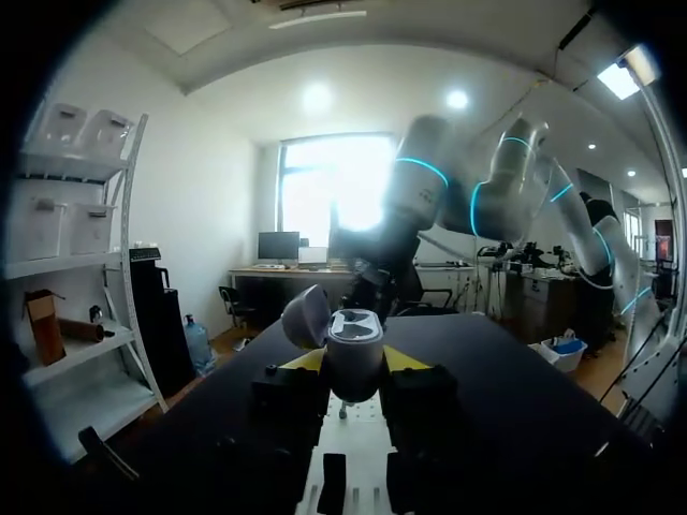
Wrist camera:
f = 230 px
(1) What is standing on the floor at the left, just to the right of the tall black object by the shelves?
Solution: A large blue water bottle
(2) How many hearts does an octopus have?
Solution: An octopus has three hearts.
(3) In this picture, how far from the camera is the case seen at 354,352? In metres, please. Round it.
Solution: Roughly 0.1 meters
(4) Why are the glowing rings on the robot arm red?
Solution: The glowing rings on the arm are actually light blue, not red.
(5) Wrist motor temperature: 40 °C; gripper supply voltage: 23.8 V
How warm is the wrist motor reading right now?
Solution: 40 °C
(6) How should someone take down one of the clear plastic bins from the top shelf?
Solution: Hold it with both hands from underneath and keep it level so nothing inside spills.
